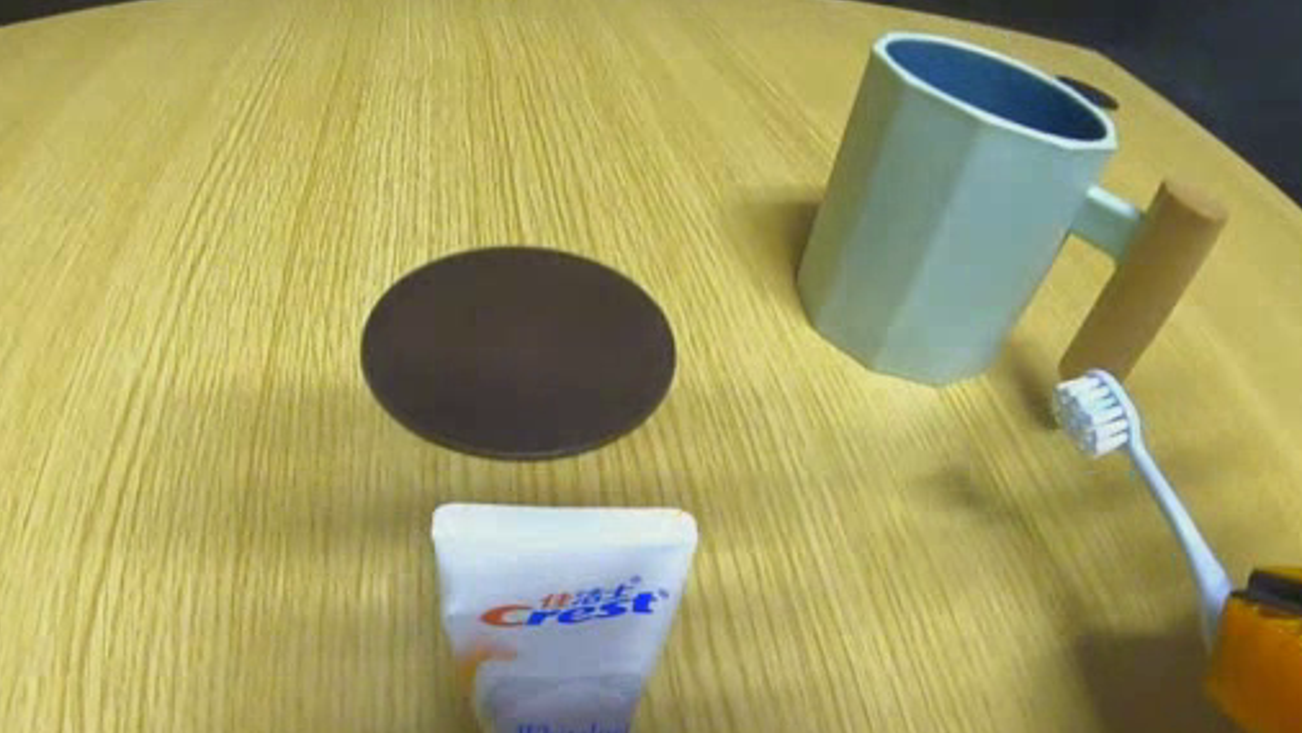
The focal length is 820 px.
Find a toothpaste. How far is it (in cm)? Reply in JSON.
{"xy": [559, 693], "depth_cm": 13.3}
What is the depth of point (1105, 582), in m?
0.188
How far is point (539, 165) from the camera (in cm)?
30.6
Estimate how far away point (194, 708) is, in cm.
15.1
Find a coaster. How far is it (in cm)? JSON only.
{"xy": [518, 351], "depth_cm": 22.7}
